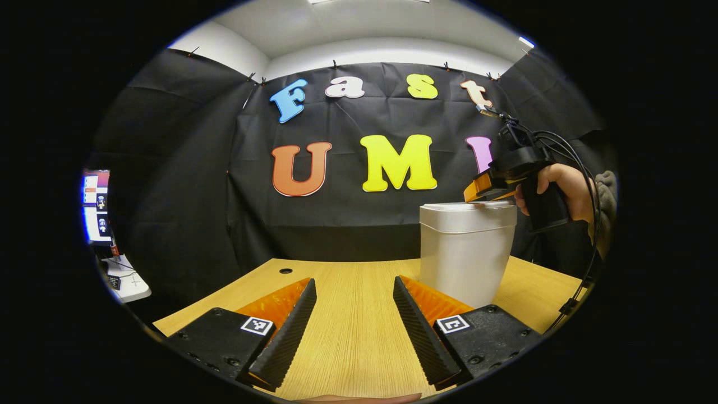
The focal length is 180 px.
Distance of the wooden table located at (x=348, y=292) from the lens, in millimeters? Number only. 433
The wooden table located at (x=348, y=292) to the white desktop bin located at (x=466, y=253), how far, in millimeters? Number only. 329
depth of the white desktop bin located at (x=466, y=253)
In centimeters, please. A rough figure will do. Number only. 25
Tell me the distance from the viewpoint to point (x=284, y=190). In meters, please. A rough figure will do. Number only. 0.70
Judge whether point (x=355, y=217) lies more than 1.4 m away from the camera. No.
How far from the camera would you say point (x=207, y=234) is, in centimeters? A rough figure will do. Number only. 54
